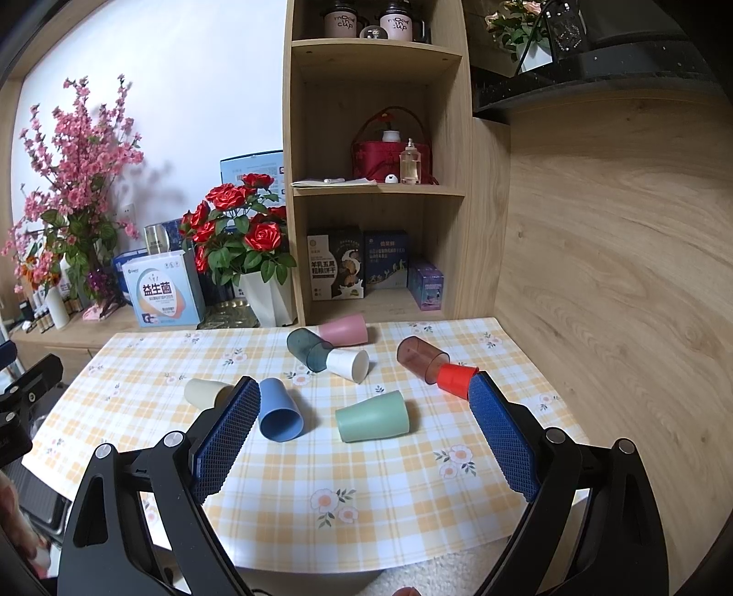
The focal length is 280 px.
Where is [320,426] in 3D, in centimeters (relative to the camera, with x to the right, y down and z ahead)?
(-7.1, 20.4, 44.2)

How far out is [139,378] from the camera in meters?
0.510

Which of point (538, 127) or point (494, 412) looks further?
point (538, 127)

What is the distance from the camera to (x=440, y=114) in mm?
668

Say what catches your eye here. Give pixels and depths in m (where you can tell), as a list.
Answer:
- white cup [348,364]: 0.516 m
- brown clear cup [421,359]
- small red cup [456,380]: 0.476 m
- smoky grey clear cup [309,350]
- pink cup [343,330]: 0.630 m

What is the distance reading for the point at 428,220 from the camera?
918 millimetres

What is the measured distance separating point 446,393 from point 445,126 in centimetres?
69.0

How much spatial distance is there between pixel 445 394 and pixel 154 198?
121.9 cm

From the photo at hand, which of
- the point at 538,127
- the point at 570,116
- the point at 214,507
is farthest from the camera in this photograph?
the point at 538,127

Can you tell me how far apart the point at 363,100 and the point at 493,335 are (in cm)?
83.6

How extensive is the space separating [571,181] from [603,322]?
26.9cm

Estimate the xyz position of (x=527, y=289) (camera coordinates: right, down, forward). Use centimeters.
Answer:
(39.2, -3.5, 59.0)

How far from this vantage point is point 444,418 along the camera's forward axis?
17.57 inches

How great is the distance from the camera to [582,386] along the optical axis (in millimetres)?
397

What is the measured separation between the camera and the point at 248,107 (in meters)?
0.763

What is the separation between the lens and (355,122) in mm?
796

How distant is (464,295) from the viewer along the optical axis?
0.738m

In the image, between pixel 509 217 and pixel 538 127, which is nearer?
pixel 538 127
